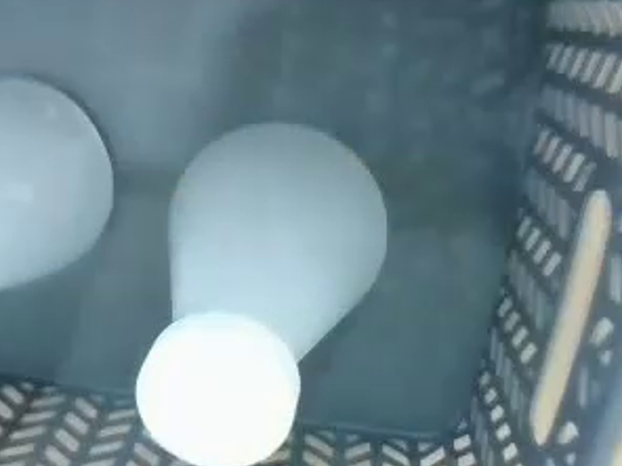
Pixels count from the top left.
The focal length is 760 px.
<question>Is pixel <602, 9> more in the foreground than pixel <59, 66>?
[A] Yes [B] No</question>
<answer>A</answer>
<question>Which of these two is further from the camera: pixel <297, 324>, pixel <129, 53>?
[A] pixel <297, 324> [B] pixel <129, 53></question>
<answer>B</answer>
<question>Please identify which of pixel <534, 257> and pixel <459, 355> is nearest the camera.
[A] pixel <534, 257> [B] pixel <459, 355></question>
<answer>A</answer>
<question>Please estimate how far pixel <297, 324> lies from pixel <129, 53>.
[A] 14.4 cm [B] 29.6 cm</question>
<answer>A</answer>
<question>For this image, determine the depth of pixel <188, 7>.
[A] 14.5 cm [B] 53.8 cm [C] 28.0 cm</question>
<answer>C</answer>
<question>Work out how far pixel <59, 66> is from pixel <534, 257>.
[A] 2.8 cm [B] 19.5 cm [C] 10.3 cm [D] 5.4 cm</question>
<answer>B</answer>
